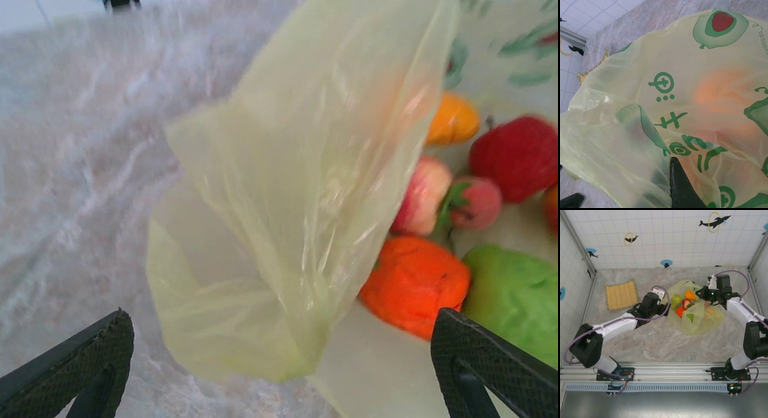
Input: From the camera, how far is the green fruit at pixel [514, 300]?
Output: 18.3 cm
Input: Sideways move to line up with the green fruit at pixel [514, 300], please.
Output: 12.7 cm to the right
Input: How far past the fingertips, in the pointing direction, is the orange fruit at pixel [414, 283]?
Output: 8.6 cm
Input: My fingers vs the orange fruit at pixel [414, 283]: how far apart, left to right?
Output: 7.7 cm to the right
